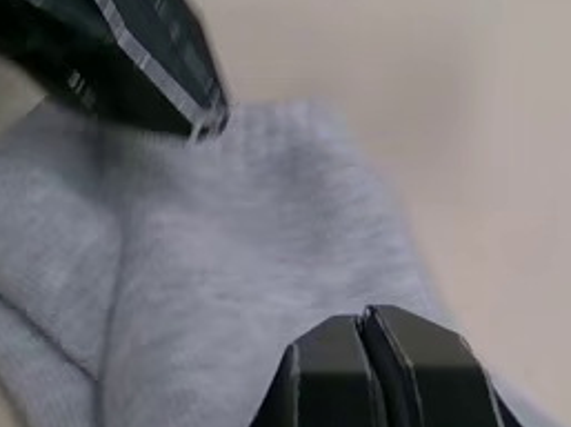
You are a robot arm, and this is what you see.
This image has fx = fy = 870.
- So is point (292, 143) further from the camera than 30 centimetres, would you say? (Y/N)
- N
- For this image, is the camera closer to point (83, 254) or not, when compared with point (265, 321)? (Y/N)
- N
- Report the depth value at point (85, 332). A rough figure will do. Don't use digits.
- fifteen centimetres
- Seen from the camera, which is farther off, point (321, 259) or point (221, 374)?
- point (321, 259)
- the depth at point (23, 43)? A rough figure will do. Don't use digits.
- sixteen centimetres
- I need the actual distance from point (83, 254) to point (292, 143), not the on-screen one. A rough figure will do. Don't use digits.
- five centimetres
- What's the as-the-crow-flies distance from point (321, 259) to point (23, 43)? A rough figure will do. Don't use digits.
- seven centimetres
